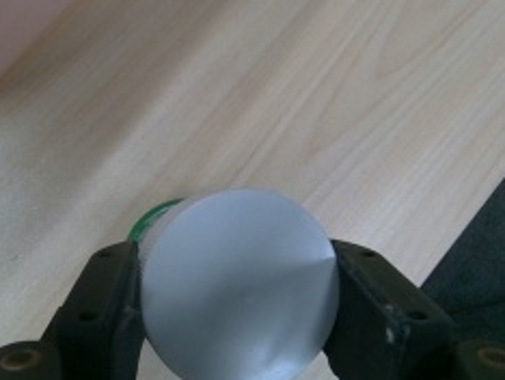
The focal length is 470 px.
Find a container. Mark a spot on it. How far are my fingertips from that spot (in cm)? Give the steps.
Where the fingertips would meet: pixel (228, 279), depth ≈ 11.4 cm
Container: pixel (238, 292), depth ≈ 8.6 cm
Forward = object depth - fingertip depth = 8.6 - 11.4 = -2.8 cm
Right of the fingertips ≈ 0.0 cm
Down from the fingertips ≈ 0.1 cm
Total distance = sqrt(forward^2 + right^2 + down^2) = sqrt((-2.8)^2 + 0.0^2 + 0.1^2) = 2.8 cm
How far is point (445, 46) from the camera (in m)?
0.182
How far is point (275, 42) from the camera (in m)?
0.166
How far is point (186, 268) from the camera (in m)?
0.086
